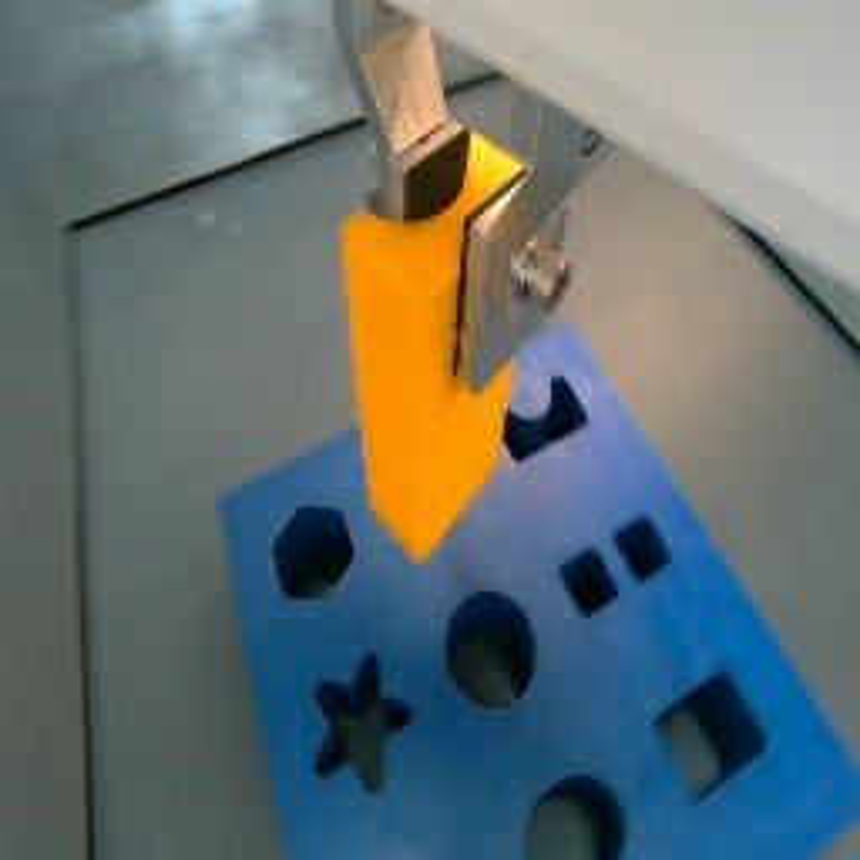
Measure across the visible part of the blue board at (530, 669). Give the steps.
Actual size ≈ 22.4 cm
Edge pixels: (278, 796), (726, 572)
Size in pixels = √((726 - 278)² + (796 - 572)²) = 501 px
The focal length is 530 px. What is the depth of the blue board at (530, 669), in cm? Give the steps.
Depth = focal length × actual size / size in pixels = 530 × 22.4 / 501 = 23.7 cm
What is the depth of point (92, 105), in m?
0.454
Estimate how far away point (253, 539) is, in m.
0.276
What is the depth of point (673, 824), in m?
0.213
